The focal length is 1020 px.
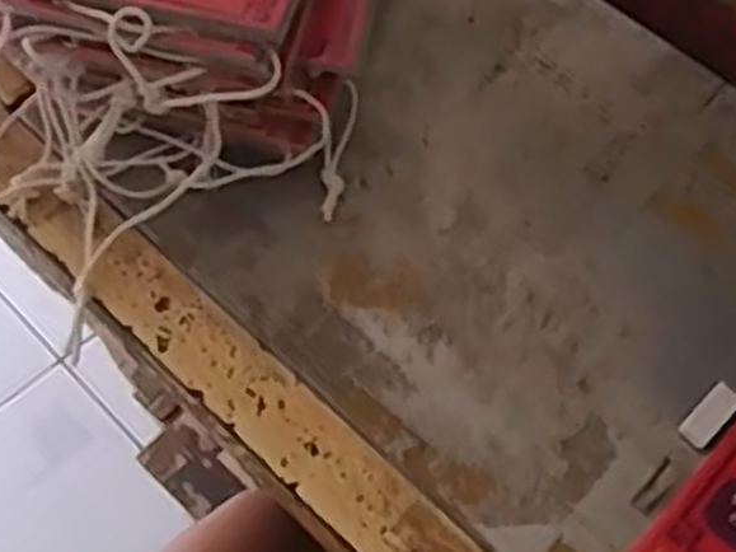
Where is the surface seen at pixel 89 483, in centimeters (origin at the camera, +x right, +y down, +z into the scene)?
(-36.2, 27.0, 132.3)

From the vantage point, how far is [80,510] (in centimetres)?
132.2

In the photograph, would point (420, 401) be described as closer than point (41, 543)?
Yes

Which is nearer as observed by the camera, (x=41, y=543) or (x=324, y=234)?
(x=324, y=234)

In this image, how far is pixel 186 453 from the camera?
1.349 metres

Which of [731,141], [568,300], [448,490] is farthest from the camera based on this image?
[731,141]

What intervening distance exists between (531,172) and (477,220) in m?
0.038

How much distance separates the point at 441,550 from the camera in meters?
0.386

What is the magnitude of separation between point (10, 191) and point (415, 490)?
0.717 ft

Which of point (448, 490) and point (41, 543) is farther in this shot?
point (41, 543)

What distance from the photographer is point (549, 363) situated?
42.5 centimetres

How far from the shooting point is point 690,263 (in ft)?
1.487

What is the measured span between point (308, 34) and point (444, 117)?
85 mm

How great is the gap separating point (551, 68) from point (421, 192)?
103mm

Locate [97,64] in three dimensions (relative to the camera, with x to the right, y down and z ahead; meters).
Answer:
(-0.110, -0.086, 0.414)

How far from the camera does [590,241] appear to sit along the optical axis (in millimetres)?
456

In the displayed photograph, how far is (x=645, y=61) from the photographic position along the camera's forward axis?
51.2 centimetres

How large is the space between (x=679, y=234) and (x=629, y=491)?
0.416 feet

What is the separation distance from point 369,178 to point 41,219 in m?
0.148

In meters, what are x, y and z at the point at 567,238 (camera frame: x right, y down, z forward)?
(0.089, -0.017, 0.455)

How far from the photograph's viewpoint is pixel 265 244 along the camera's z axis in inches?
17.51

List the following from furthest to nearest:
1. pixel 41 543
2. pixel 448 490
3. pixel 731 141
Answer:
pixel 41 543 → pixel 731 141 → pixel 448 490

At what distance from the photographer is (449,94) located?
0.495 metres
